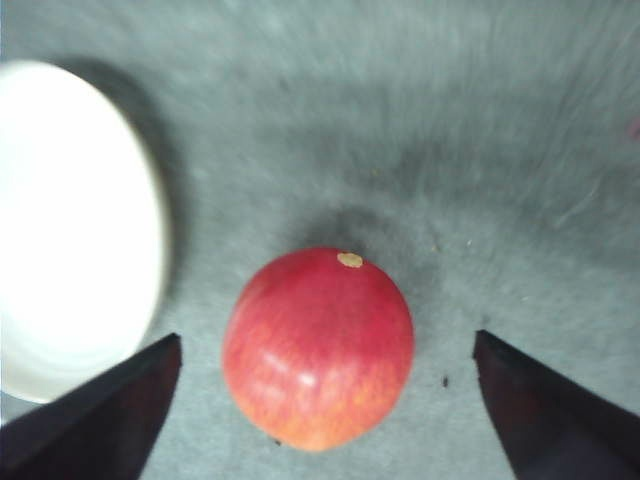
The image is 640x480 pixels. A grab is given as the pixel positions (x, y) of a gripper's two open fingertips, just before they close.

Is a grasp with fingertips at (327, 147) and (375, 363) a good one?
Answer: No

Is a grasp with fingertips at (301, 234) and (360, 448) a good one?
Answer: Yes

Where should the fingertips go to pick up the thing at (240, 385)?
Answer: [[259, 253], [388, 435]]

